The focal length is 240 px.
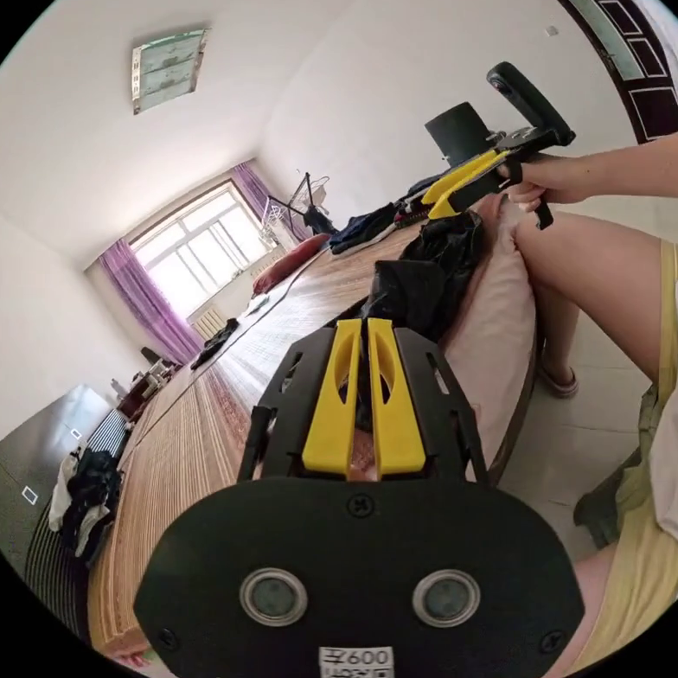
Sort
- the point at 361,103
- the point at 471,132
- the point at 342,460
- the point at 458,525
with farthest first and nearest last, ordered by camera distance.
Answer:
the point at 361,103 > the point at 471,132 > the point at 342,460 > the point at 458,525

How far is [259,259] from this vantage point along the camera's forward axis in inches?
217.62

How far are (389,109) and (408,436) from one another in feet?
12.792

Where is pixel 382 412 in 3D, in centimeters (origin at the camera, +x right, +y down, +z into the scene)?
(1.4, 2.4, 7.8)

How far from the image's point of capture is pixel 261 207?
519.0cm

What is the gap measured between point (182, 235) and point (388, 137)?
184.78 inches

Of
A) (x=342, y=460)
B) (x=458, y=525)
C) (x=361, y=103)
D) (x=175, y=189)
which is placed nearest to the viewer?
(x=458, y=525)

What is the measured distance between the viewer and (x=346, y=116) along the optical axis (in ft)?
9.079

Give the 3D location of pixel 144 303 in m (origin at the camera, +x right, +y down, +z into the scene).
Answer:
(-4.042, -0.656, 4.125)

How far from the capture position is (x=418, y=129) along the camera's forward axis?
2.358 m

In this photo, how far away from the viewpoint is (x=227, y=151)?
393.1cm

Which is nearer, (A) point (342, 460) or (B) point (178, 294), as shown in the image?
(A) point (342, 460)

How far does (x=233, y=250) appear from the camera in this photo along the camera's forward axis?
207.69 inches

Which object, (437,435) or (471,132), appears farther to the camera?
(471,132)

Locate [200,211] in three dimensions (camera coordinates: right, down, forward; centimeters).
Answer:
(-332.2, -290.4, 473.8)

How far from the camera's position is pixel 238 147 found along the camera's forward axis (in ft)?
13.163

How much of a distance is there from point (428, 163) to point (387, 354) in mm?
3745

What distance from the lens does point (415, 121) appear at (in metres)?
2.288

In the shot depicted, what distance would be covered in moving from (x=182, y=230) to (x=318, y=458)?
246.08 inches

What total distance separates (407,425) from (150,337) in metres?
5.763

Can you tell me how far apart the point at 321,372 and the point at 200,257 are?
6.027m

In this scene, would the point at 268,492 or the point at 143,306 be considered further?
the point at 143,306

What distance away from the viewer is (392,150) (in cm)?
286.7
